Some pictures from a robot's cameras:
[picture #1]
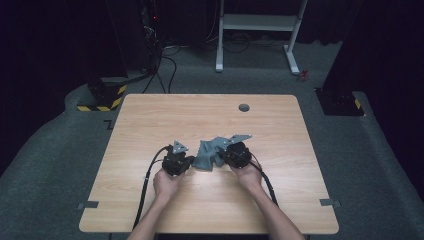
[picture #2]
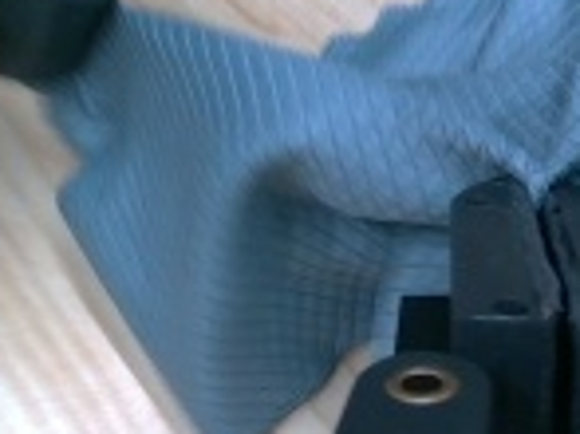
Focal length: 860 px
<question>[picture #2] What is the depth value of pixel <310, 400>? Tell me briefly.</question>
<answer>Close to 5.6 inches.</answer>
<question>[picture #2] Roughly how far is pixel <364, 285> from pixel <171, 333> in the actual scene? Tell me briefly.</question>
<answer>roughly 1.2 inches</answer>
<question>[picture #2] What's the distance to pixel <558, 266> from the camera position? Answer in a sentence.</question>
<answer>It's roughly 3.3 inches from the lens.</answer>
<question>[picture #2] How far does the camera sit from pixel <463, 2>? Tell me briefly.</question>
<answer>7.2 inches.</answer>
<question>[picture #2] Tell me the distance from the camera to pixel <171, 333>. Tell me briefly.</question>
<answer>About 5.4 inches.</answer>
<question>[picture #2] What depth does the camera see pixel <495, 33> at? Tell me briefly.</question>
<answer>Looks like 6.7 inches.</answer>
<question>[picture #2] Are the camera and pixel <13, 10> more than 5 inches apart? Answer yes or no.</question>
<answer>Yes.</answer>
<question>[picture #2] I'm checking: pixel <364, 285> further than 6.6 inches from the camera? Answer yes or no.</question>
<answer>No.</answer>
